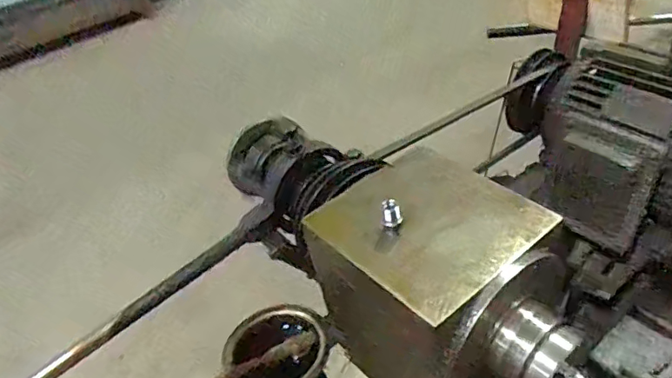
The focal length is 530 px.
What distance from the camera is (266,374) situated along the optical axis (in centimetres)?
68.2

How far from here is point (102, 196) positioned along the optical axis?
67.2cm

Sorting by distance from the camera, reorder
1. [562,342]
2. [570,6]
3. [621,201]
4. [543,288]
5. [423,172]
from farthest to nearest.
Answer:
[570,6]
[543,288]
[621,201]
[423,172]
[562,342]

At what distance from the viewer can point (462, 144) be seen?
868 mm

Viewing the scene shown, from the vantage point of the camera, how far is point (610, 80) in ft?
2.034

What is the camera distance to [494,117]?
2.834 ft

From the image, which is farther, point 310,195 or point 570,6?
point 570,6

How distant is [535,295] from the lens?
0.655 m

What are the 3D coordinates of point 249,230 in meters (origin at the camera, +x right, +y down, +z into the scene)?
(-0.096, 0.048, 0.615)

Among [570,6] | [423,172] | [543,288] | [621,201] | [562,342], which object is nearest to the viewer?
[562,342]

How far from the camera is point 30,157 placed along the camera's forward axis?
0.493 metres

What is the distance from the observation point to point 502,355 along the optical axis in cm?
40.2

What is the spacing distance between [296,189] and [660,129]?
0.416 meters

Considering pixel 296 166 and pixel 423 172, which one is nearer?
pixel 423 172

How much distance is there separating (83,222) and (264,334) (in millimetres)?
264

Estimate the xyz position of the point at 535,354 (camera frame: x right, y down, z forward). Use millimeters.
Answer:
(153, 128, 392)

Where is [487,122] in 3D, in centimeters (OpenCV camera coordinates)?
(24.9, -10.9, 86.0)

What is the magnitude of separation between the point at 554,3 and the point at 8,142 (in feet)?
2.785

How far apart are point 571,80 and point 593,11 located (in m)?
0.265

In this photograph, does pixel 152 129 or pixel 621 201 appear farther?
pixel 152 129

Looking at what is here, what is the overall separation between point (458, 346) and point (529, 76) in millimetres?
484

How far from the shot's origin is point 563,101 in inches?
26.37

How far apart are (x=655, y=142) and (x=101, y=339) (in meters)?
0.614
